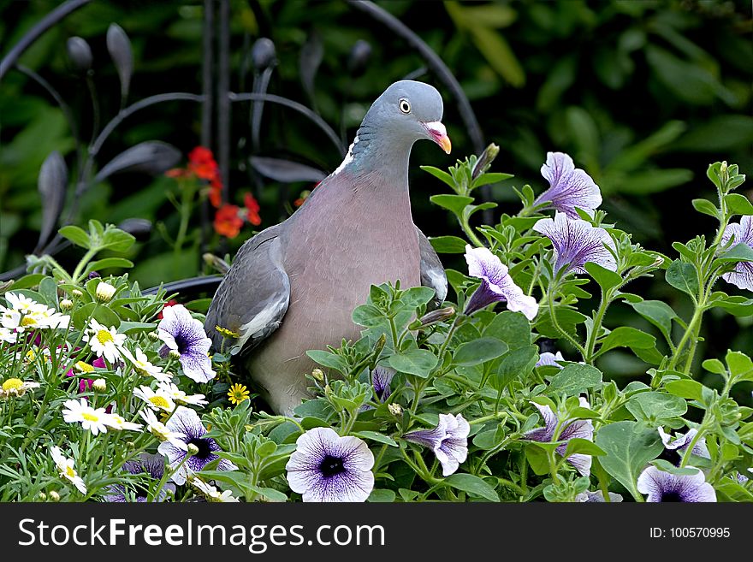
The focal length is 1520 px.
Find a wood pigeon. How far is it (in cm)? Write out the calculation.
Position in the image: (333, 252)
Edge pixels: (248, 373), (438, 93)
Apparent size = √((438 − 248)² + (373 − 93)²) = 338 px
Physical size ≈ 27.1 cm
Depth = focal length × physical size ÷ apparent size = 1520 × 27.1 ÷ 338 = 121.9 cm
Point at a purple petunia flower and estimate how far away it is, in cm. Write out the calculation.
Position in the image: (330, 467)
Edge pixels: (290, 458), (373, 476)
Apparent size = √((373 − 290)² + (476 − 458)²) = 85 px
Physical size ≈ 5.8 cm
Depth = focal length × physical size ÷ apparent size = 1520 × 5.8 ÷ 85 = 103.7 cm
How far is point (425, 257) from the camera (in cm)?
128.9
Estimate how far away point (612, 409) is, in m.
1.098
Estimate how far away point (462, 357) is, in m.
1.059
